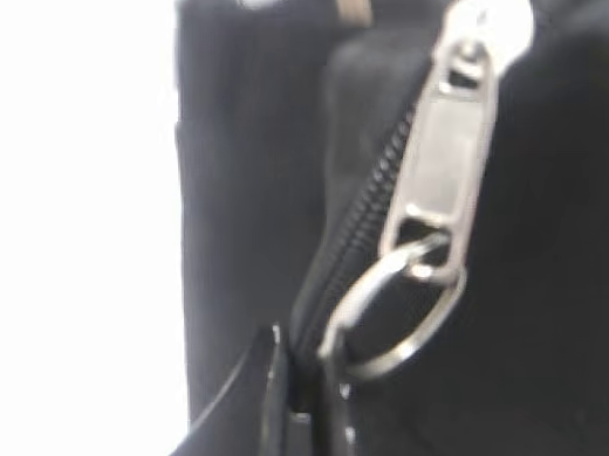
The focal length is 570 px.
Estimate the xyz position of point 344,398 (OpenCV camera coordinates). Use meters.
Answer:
(0.006, 0.026, 0.089)

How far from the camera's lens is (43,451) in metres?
0.272

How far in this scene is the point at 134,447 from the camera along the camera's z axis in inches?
10.71

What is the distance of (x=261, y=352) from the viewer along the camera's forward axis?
104 mm

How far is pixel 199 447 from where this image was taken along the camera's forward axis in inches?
2.96

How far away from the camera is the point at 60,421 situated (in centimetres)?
28.2

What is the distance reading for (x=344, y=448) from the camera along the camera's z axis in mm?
77

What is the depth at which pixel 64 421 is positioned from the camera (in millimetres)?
282

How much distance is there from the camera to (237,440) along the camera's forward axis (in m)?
0.077

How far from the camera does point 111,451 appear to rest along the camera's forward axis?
270 millimetres
